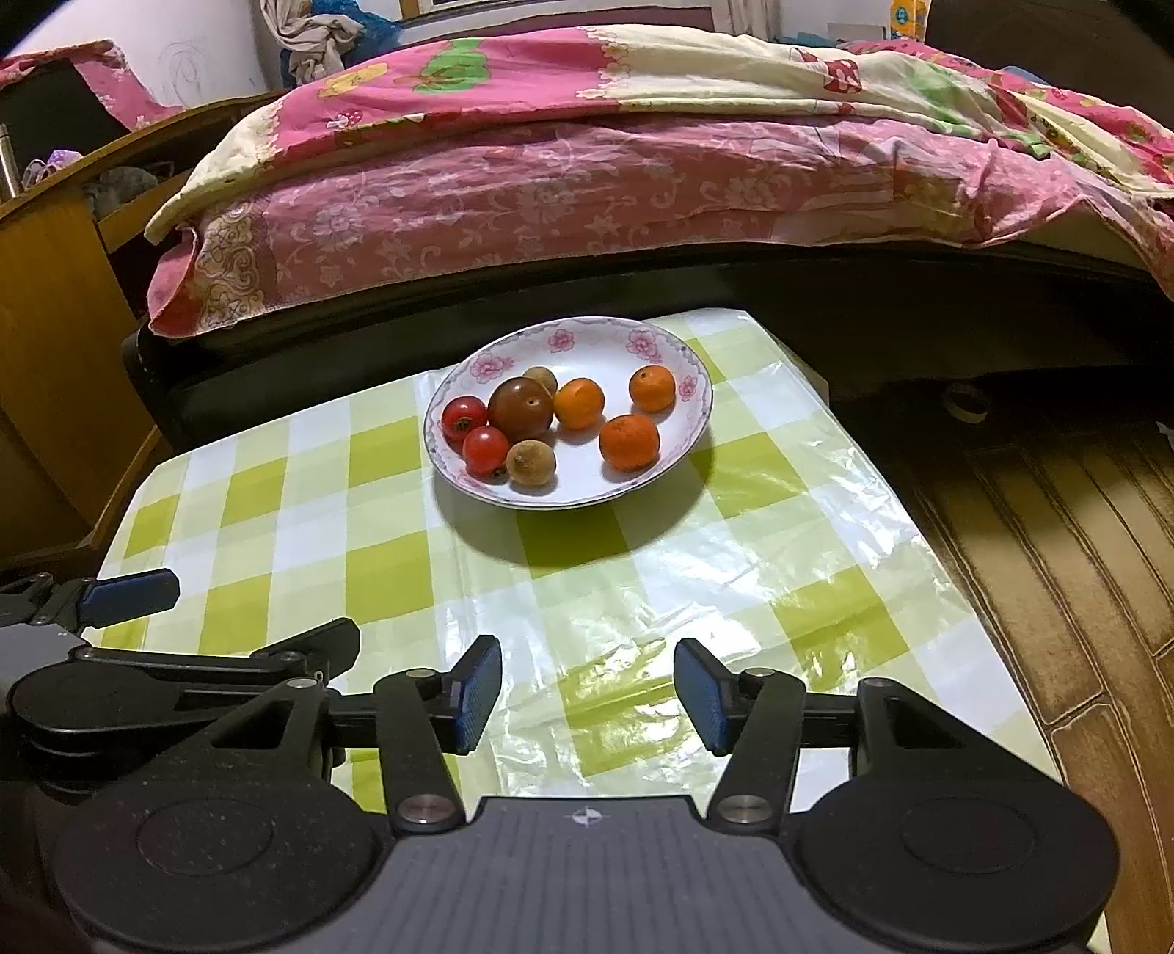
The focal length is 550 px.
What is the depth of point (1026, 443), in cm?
68.6
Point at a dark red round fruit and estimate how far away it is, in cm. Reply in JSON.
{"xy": [467, 412], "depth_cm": 33.6}
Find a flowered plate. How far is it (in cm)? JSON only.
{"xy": [601, 349], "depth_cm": 39.4}
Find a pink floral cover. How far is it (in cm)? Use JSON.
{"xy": [617, 183], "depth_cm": 36.5}
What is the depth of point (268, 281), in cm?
37.2
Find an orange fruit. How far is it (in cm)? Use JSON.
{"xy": [629, 442], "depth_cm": 30.9}
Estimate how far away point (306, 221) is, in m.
0.35
